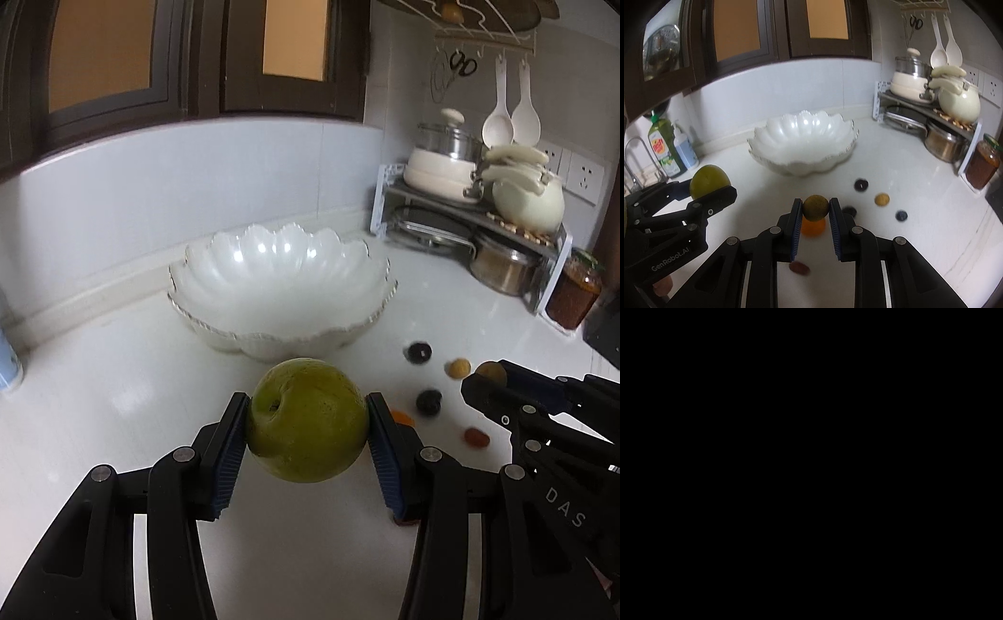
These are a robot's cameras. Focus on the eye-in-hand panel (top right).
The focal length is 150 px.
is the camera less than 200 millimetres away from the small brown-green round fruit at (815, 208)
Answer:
Yes
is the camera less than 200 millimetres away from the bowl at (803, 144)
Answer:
No
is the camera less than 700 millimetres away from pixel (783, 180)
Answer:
Yes
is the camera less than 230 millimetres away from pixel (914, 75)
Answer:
No
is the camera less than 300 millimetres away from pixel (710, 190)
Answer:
Yes
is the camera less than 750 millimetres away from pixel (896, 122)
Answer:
Yes
